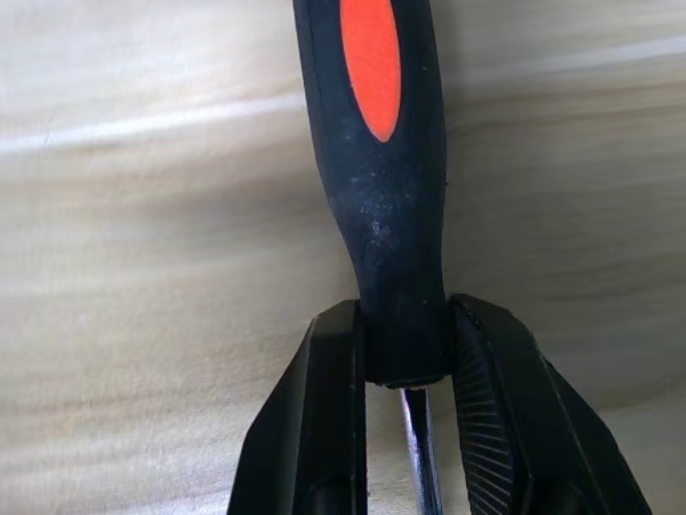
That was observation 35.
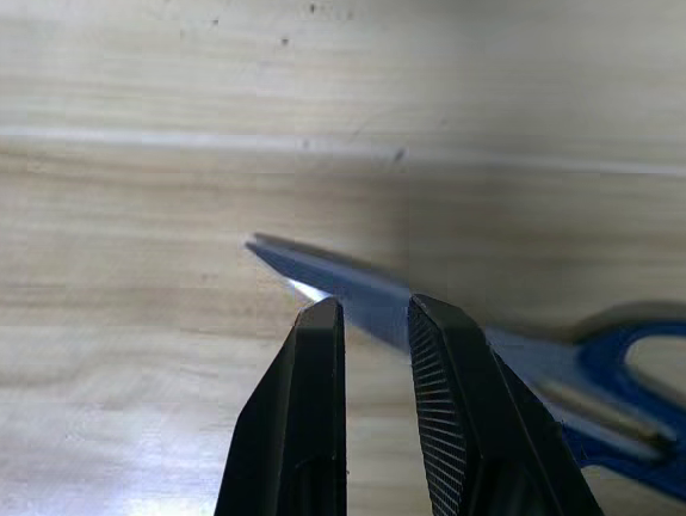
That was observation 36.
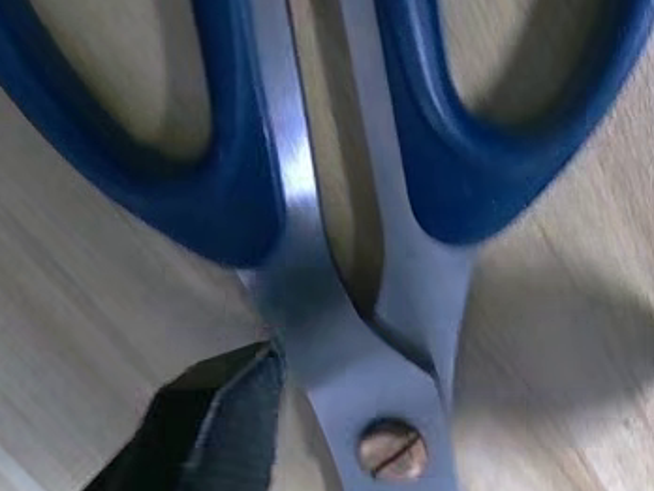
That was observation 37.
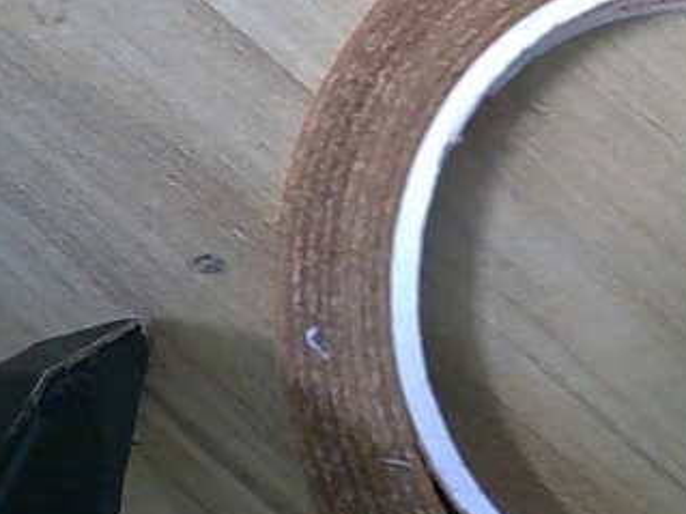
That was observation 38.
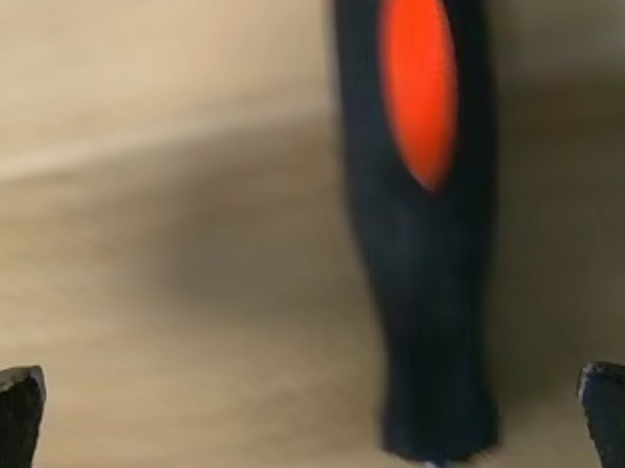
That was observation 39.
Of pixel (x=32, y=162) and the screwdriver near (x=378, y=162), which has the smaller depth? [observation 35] The screwdriver near (x=378, y=162).
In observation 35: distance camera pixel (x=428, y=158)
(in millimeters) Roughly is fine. ~87 mm.
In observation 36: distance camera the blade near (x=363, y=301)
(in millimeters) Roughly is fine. ~151 mm.
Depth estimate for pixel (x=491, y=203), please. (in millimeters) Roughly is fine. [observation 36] ~159 mm.
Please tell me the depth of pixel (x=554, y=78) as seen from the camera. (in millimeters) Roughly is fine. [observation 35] ~118 mm.
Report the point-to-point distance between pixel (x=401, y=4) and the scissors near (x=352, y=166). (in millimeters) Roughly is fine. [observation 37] ~20 mm.
